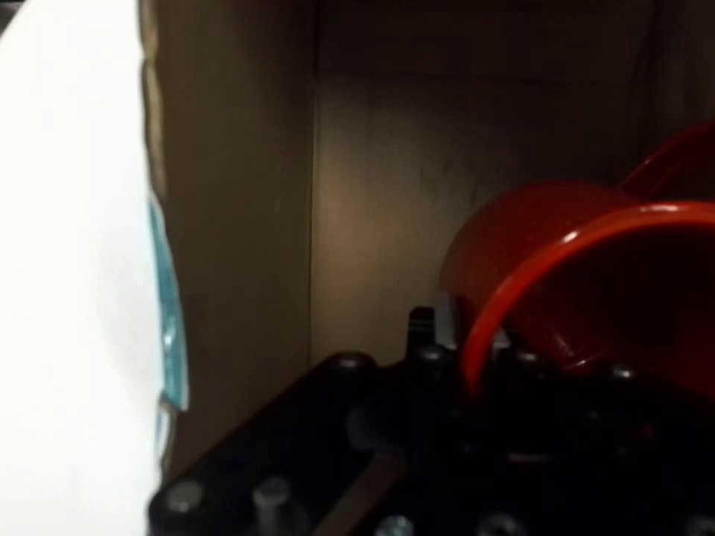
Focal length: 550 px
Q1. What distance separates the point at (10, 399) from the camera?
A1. It's about 31.7 centimeters away.

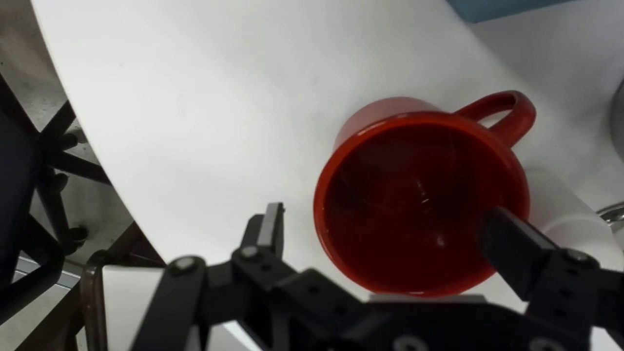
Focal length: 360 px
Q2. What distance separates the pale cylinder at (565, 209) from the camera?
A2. It's about 18.3 centimeters away.

